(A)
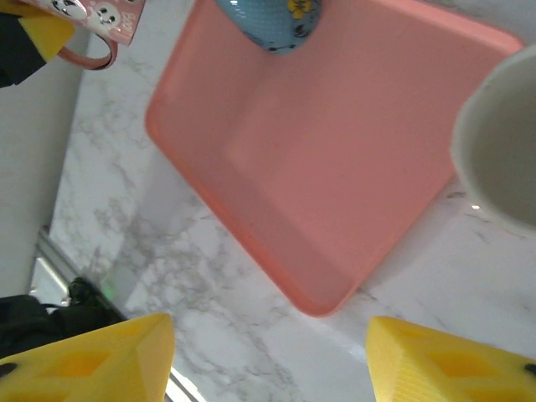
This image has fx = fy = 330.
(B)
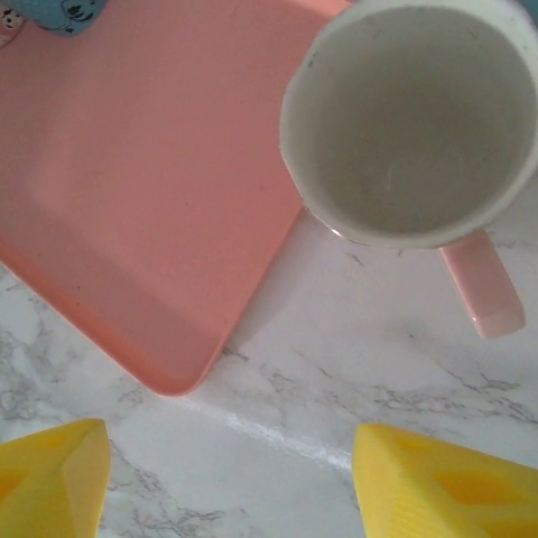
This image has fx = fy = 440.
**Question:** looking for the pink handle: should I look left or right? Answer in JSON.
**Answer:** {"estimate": "right"}

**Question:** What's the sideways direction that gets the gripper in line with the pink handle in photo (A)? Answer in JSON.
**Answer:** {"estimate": "left"}

